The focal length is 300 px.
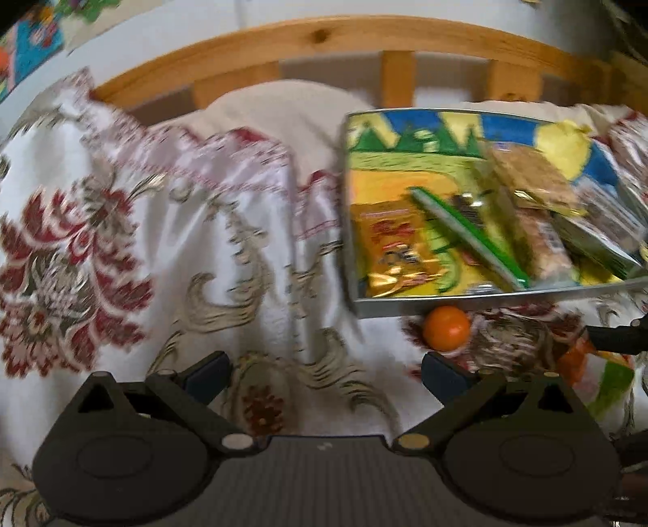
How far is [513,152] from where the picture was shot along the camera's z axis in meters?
0.238

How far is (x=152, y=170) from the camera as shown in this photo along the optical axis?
24.1 centimetres

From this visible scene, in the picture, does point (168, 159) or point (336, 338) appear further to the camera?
point (168, 159)

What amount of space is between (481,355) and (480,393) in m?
0.129

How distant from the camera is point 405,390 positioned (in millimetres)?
185

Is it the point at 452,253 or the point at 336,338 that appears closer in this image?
the point at 336,338

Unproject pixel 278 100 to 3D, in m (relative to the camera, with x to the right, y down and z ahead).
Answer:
(-0.057, -0.218, 0.312)

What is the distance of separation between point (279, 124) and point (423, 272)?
0.238 metres

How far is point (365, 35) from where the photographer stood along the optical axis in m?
0.289

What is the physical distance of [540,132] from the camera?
295 millimetres

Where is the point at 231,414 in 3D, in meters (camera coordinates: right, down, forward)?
(-0.049, 0.067, 0.138)

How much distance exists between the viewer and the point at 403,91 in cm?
35.7

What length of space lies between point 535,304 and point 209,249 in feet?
0.859

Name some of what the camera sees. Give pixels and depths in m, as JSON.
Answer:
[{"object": "gold-orange packet", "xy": [388, 247], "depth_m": 0.232}, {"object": "small round orange fruit", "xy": [447, 327], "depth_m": 0.192}, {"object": "green stick pack", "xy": [470, 239], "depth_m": 0.226}, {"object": "metal tray", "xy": [397, 307], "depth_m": 0.211}, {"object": "wooden slatted headboard", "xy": [324, 37], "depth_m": 0.287}]

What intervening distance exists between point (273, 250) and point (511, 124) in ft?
1.129

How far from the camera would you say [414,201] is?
26.8 cm

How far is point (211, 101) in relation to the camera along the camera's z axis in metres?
0.326

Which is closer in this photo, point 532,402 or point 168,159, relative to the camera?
point 532,402
